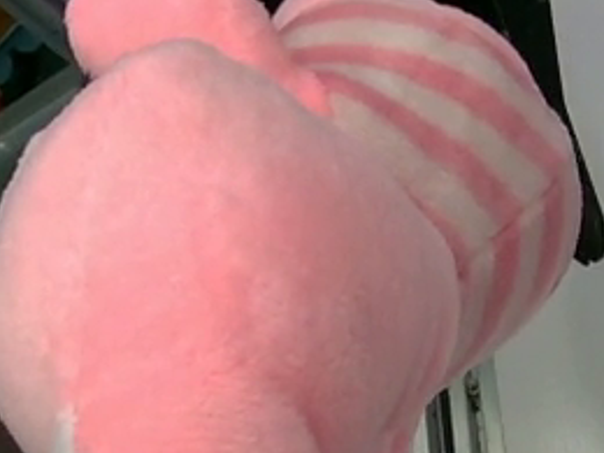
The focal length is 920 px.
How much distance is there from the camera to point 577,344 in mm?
475

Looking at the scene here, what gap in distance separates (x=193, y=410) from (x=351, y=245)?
0.115 ft

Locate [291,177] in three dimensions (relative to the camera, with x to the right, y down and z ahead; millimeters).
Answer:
(-1, -6, 112)

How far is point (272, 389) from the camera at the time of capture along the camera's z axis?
9.5 cm

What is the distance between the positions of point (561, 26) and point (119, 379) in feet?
1.823

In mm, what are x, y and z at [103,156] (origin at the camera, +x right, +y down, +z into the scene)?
(-23, -8, 107)

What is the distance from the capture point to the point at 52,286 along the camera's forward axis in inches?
3.95

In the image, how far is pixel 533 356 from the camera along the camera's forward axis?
0.486 metres

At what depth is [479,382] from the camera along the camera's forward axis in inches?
19.62

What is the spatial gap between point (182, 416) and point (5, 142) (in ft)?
3.212

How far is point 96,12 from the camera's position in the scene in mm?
166

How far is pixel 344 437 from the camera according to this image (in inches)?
4.08

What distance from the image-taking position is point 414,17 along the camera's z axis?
0.645 ft

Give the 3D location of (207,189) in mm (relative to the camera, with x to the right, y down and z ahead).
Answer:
(-11, -4, 106)

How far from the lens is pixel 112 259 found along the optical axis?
10.0 centimetres

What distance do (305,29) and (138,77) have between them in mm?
79

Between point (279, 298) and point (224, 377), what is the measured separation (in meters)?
0.013
